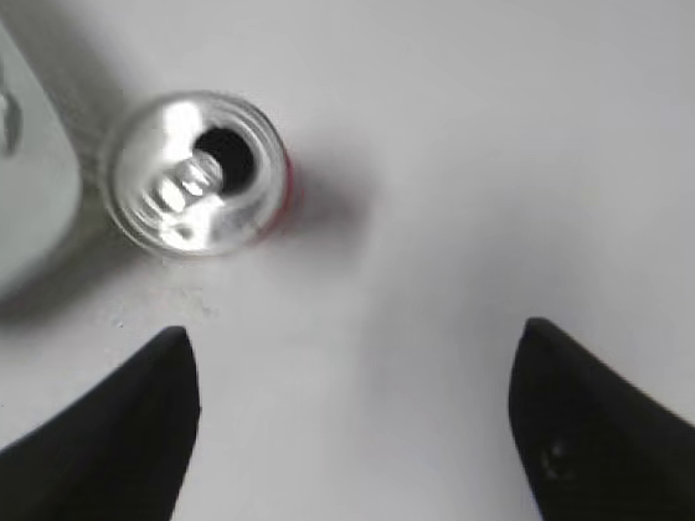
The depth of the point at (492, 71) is 32 centimetres.
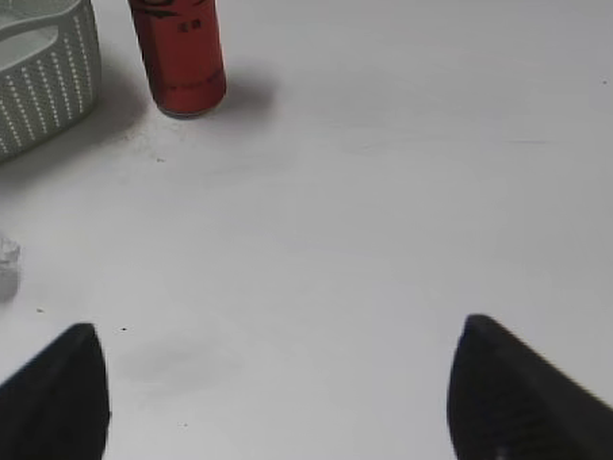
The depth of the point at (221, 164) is 45 centimetres.
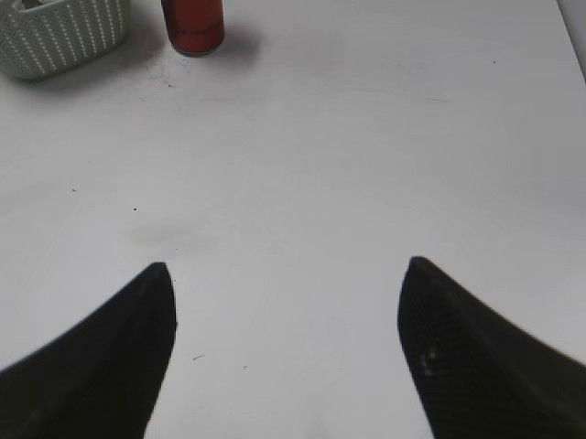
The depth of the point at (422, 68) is 45 centimetres.
